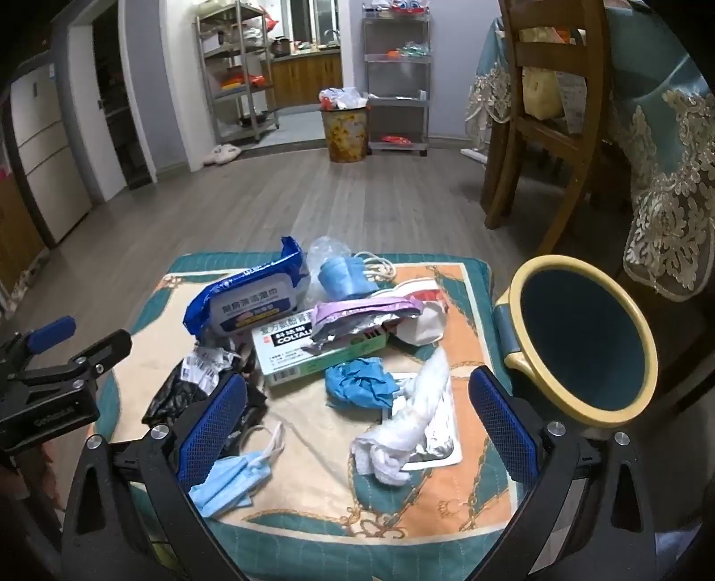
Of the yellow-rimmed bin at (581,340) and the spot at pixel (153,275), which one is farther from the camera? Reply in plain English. That would be the spot at pixel (153,275).
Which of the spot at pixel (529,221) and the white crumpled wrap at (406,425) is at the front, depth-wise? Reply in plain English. the white crumpled wrap at (406,425)
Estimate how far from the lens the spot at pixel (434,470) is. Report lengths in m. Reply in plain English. Looks like 0.198 m.
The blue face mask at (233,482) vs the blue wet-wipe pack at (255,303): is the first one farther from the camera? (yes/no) No
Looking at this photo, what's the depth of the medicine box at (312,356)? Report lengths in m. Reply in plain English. I'd estimate 0.250 m.
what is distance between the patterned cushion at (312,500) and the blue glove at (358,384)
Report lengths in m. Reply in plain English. 0.115 m
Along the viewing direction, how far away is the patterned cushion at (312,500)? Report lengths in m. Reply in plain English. About 0.186 m from the camera.
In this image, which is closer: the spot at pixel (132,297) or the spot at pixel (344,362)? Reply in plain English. The nearer one is the spot at pixel (344,362).
